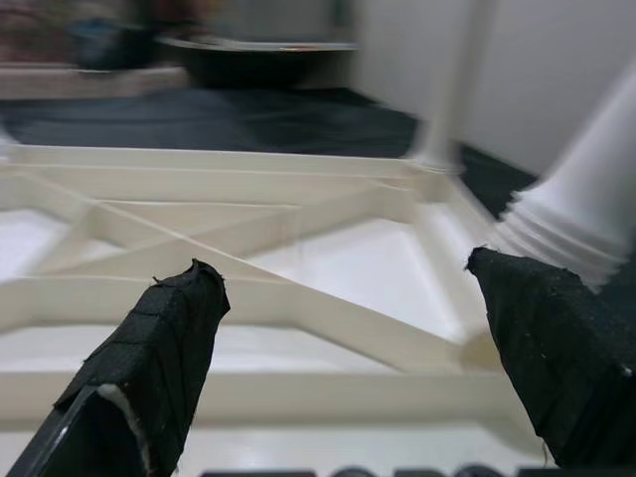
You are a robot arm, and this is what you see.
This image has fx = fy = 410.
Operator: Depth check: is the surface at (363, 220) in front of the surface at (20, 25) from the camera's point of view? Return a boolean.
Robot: true
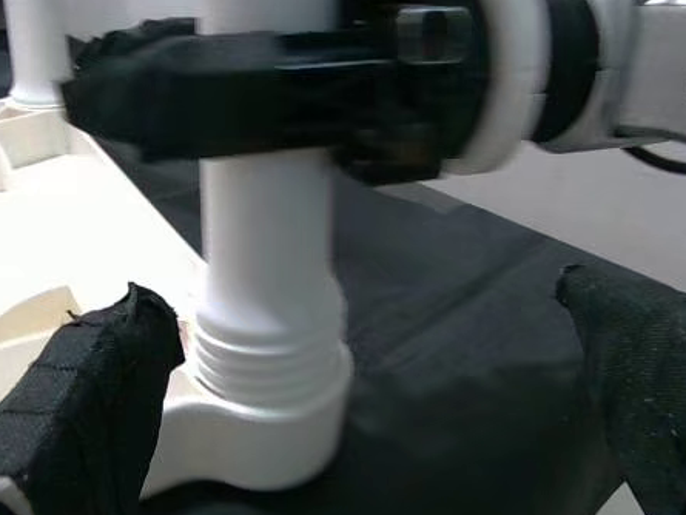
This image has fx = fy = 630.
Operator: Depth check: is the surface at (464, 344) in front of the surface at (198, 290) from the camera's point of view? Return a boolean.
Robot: false
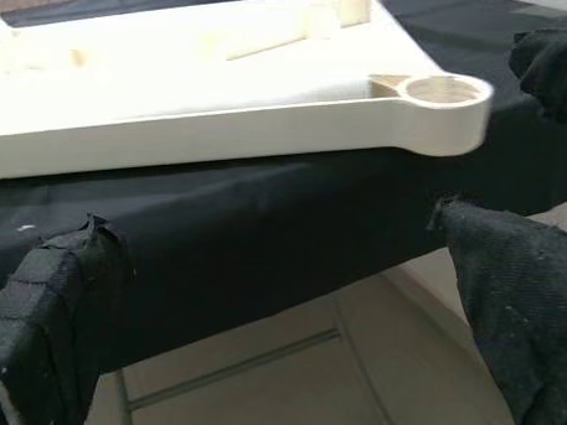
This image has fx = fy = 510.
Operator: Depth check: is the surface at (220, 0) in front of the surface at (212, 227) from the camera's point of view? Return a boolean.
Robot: false
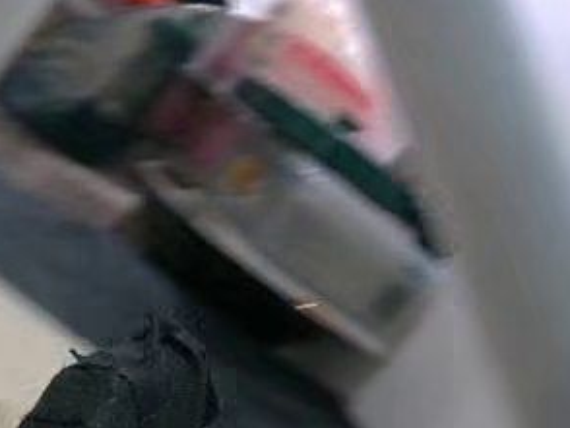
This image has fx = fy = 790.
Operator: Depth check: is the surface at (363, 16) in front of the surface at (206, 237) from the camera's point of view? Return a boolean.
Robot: true
